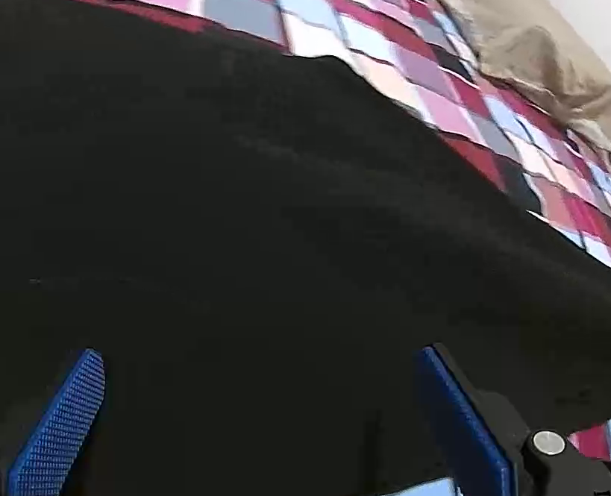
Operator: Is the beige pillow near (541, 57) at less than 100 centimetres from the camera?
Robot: yes
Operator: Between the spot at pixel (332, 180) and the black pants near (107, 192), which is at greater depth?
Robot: spot at pixel (332, 180)
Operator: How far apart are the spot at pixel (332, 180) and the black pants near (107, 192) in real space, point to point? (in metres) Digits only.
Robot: 0.105
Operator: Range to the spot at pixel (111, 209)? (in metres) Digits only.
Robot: 0.149
